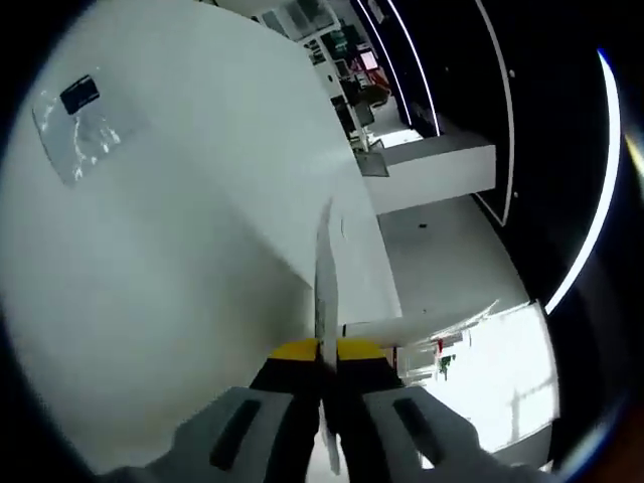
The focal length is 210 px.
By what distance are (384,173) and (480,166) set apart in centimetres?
167.2

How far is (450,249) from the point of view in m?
2.759

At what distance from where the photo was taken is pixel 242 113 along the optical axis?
170 millimetres

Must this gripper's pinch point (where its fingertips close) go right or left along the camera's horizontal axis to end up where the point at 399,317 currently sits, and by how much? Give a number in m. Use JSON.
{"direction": "right", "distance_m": 0.069}

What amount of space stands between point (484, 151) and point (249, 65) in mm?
3068

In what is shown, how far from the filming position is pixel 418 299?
2.472 metres

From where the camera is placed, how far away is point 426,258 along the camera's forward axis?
2.820 m

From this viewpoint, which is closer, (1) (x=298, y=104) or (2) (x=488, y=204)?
(1) (x=298, y=104)

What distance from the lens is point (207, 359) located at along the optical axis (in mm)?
91

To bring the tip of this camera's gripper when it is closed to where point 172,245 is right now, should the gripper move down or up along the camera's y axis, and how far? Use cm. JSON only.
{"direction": "up", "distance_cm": 4.9}

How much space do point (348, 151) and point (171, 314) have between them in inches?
30.58

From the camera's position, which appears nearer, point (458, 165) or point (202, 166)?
point (202, 166)

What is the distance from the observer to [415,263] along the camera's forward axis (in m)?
2.850

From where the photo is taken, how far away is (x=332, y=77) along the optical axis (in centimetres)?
156.3

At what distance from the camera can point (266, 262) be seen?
168 mm

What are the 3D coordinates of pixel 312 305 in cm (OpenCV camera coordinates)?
(-1.4, 7.0, 22.4)

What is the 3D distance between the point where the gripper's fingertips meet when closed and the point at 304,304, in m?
0.086

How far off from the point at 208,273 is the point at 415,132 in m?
5.698

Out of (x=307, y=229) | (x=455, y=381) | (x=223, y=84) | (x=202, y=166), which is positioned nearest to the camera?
(x=202, y=166)

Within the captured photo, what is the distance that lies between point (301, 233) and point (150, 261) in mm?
175

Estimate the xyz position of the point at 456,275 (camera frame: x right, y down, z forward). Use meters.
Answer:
(1.768, 0.457, 2.454)

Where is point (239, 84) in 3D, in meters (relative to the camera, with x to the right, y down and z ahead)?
(-0.093, -0.171, 0.170)

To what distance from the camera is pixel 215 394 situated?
8.5 centimetres

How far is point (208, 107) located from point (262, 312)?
0.554 feet

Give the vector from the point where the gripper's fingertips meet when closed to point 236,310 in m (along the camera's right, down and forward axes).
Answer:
(-0.055, -0.005, 0.001)

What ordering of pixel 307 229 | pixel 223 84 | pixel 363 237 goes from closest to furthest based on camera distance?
1. pixel 223 84
2. pixel 307 229
3. pixel 363 237

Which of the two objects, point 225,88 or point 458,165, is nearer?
point 225,88
